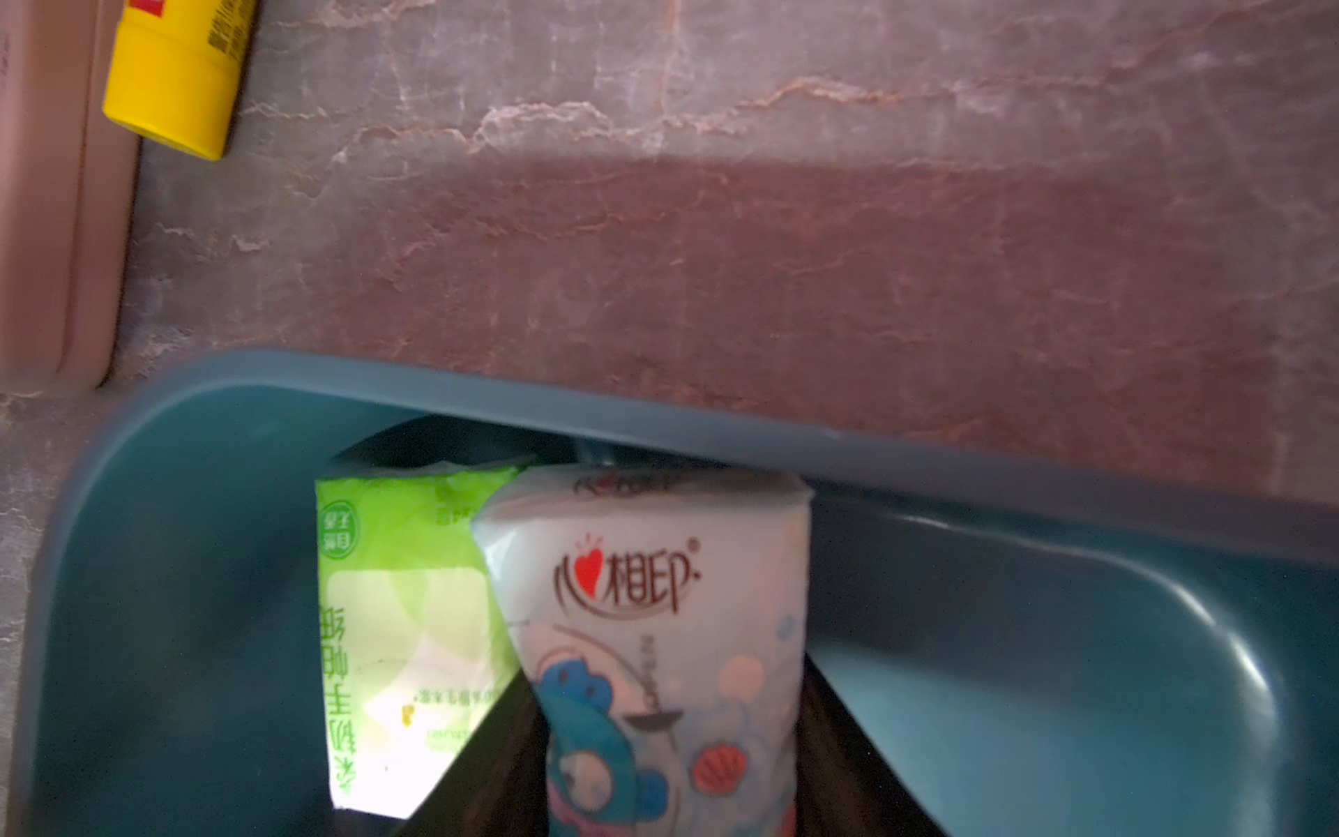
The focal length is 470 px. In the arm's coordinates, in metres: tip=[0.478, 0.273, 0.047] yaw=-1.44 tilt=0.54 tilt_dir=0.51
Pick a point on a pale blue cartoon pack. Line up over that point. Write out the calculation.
Pale blue cartoon pack: at (652, 616)
Where the gripper would land: (663, 677)
Offset right in the image: about 0.005 m, after correcting for the viewing angle (in raw pixels, the point is left of the landing spot)
Offset up in the image: about 0.022 m
Image right, in the arm's axes = (cos(yaw), sin(yaw)) = (cos(-1.44), sin(-1.44)) = (0.130, -0.991)
Image up, in the arm's axes = (-sin(yaw), cos(yaw)) = (0.991, 0.130)
Move = offset right * image right + offset up * image up = 0.005 * (0.130, -0.991) + 0.022 * (0.991, 0.130) = (0.022, -0.002) m
Target = tip + move = (0.478, 0.273) + (0.022, -0.002) = (0.500, 0.271) m
Length of the move = sqrt(0.022^2 + (-0.002)^2) = 0.022 m
Lined up already (within 0.02 m)? 0.022 >= 0.02, so no
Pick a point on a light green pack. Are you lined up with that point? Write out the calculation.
Light green pack: at (391, 616)
Where the gripper would land: (663, 677)
Offset right in the image: about -0.059 m
Offset up in the image: about 0.008 m
Image right, in the arm's axes = (cos(yaw), sin(yaw)) = (cos(-1.44), sin(-1.44)) = (0.130, -0.991)
Image up, in the arm's axes = (-sin(yaw), cos(yaw)) = (0.991, 0.130)
Move = offset right * image right + offset up * image up = -0.059 * (0.130, -0.991) + 0.008 * (0.991, 0.130) = (0.000, 0.060) m
Target = tip + move = (0.478, 0.273) + (0.000, 0.060) = (0.478, 0.333) m
Length of the move = sqrt(0.000^2 + 0.060^2) = 0.060 m
Lined up (within 0.02 m)? 0.060 >= 0.02, so no
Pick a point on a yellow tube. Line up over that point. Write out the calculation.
Yellow tube: at (174, 72)
Where the gripper would land: (663, 677)
Offset right in the image: about -0.146 m
Offset up in the image: about 0.141 m
Image right, in the arm's axes = (cos(yaw), sin(yaw)) = (cos(-1.44), sin(-1.44)) = (0.130, -0.991)
Image up, in the arm's axes = (-sin(yaw), cos(yaw)) = (0.991, 0.130)
Move = offset right * image right + offset up * image up = -0.146 * (0.130, -0.991) + 0.141 * (0.991, 0.130) = (0.121, 0.163) m
Target = tip + move = (0.478, 0.273) + (0.121, 0.163) = (0.599, 0.436) m
Length of the move = sqrt(0.121^2 + 0.163^2) = 0.203 m
Lined up already (within 0.02 m)? 0.203 >= 0.02, so no
